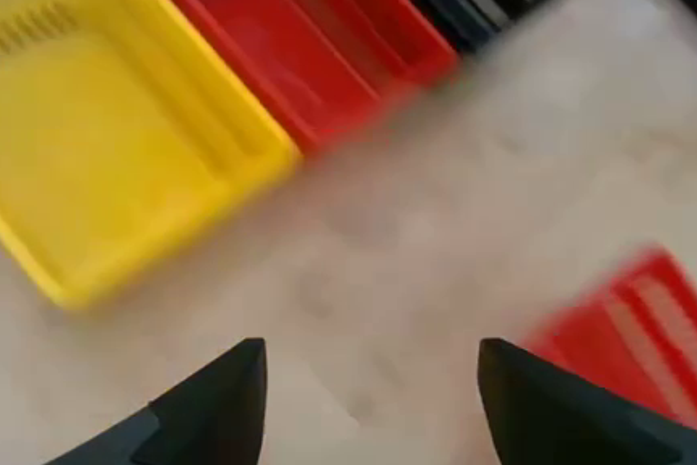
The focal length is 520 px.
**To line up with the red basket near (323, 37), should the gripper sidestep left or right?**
Left

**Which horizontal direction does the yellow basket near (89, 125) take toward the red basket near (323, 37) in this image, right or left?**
Right

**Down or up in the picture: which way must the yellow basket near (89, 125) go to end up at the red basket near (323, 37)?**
Up

